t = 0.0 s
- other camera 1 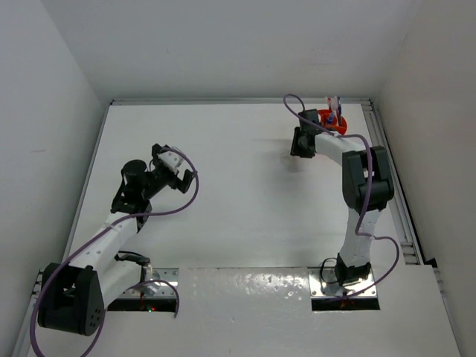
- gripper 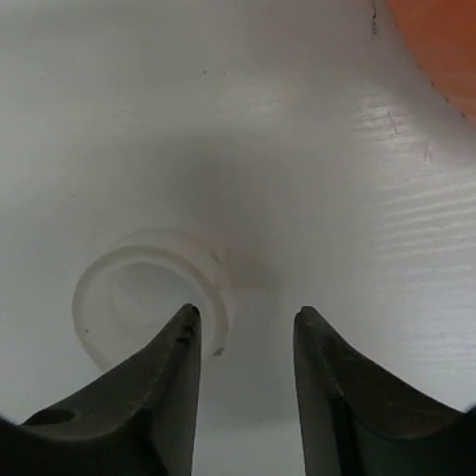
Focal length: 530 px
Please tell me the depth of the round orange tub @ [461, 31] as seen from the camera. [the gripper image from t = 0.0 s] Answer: about 8.1 centimeters
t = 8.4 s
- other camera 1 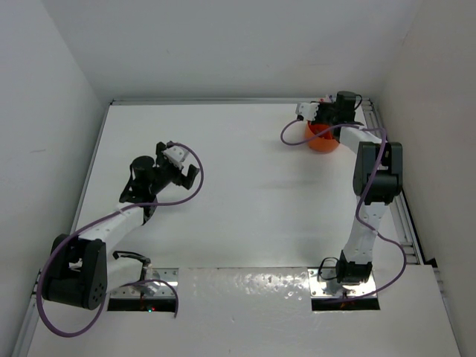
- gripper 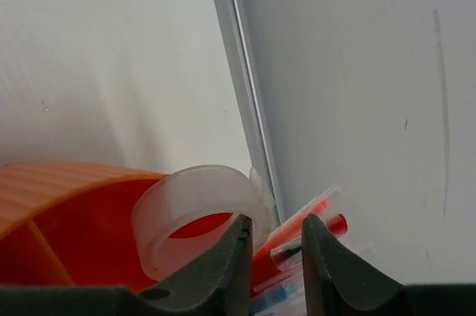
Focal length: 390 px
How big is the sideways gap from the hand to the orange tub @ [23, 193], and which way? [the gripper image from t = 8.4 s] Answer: 7.7 centimeters to the left
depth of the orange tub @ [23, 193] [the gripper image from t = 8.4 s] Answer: about 11.6 centimeters
